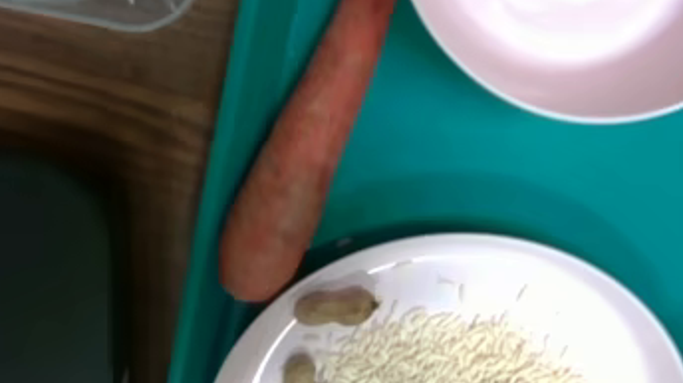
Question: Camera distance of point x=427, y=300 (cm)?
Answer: About 22.6 centimetres from the camera.

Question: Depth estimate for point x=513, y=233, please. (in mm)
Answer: That's 232 millimetres.

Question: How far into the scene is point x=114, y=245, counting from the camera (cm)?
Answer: Looks like 23.4 centimetres.

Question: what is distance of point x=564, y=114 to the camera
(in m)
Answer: 0.179 metres.

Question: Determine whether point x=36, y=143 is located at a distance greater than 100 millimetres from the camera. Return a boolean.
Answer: True

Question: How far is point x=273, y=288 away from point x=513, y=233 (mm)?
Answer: 89 millimetres

